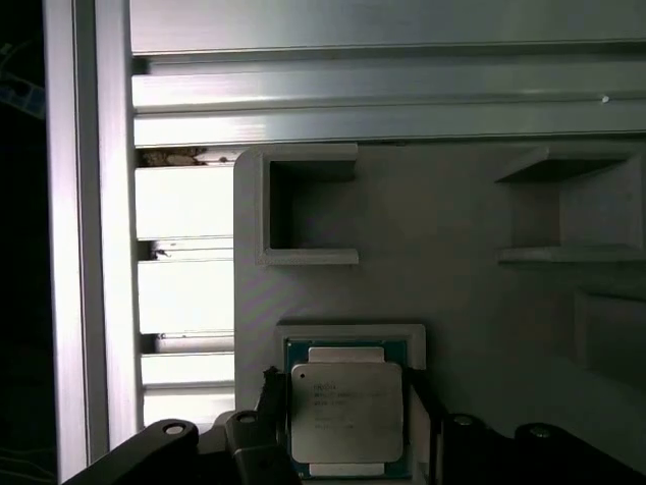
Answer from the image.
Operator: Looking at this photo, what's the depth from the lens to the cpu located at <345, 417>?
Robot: 15.1 cm
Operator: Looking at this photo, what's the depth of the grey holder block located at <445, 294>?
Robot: 16.6 cm
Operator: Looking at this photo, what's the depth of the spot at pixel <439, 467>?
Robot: 10.3 cm
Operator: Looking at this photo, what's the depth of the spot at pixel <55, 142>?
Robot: 17.2 cm
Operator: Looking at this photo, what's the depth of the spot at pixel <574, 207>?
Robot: 15.7 cm
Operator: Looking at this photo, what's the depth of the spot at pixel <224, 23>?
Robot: 17.5 cm
